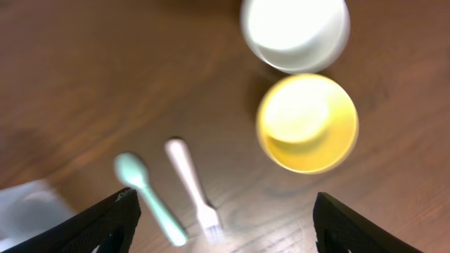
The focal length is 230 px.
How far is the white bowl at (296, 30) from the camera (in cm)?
31.0
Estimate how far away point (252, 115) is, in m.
0.319
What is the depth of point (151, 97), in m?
0.320
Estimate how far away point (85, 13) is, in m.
0.312
